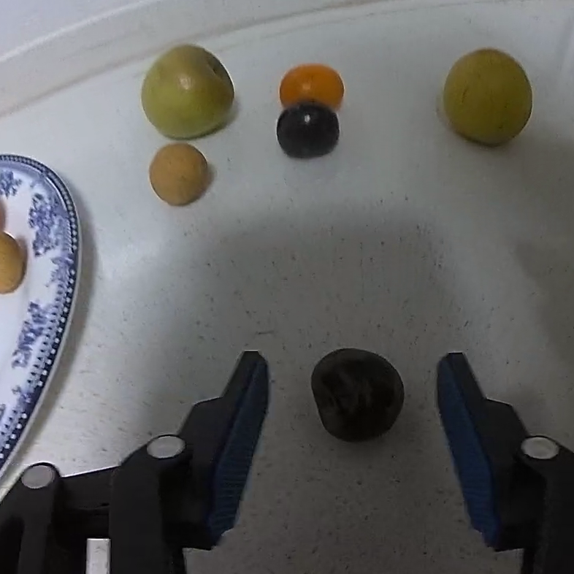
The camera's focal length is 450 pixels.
Input: Which side of the image would the dark wrinkled fruit at <356, 394> move toward on its way to the blue-patterned plate at <55, 257>, the left or the right? Answer in JSON.
Output: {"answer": "left"}
Input: Going by the picture alone, is the dark wrinkled fruit at <356, 394> up or down from the blue-patterned plate at <55, 257>? One word. Answer in JSON.
Output: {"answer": "down"}
Input: I'm curious, is the dark wrinkled fruit at <356, 394> narrower than 0.013 m? Answer in JSON.
Output: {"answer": false}
